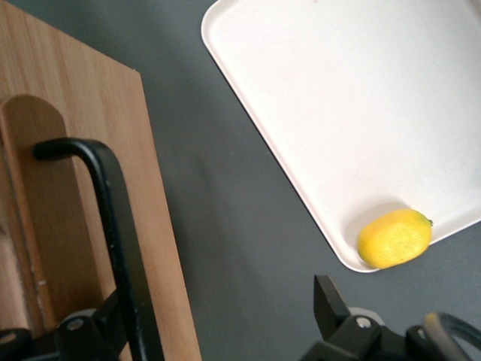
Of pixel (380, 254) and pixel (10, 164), pixel (380, 254) is lower.
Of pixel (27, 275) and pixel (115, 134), pixel (115, 134) is lower.
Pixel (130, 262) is 280mm above the tabletop.
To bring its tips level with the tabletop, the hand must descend 231mm.
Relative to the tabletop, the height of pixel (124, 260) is 282mm.
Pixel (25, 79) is 259mm above the tabletop.
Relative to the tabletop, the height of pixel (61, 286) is 278mm.
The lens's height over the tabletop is 374mm.
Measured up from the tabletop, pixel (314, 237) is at 0mm.
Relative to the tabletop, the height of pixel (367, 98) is 0mm.
